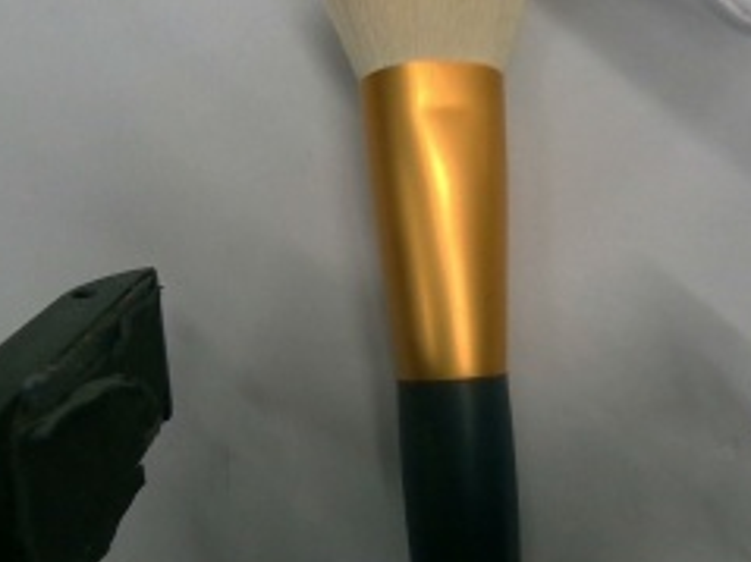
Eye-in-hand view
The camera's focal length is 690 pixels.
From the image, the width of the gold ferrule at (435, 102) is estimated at 1.9 centimeters.
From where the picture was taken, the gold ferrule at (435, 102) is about 10.0 centimeters away.
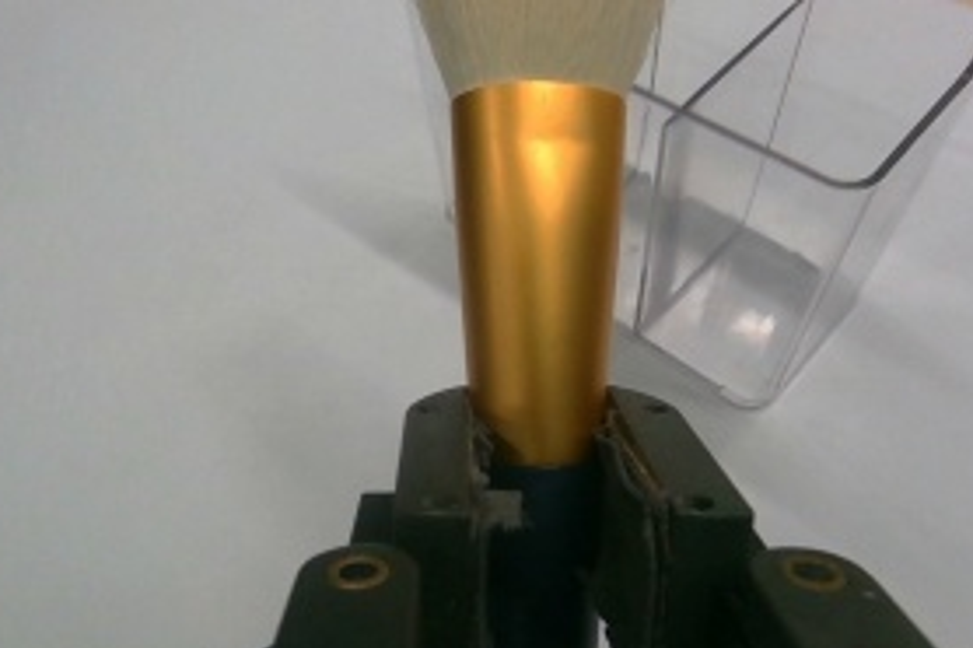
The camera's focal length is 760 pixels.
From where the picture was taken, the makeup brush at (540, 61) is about 7.8 centimeters away.
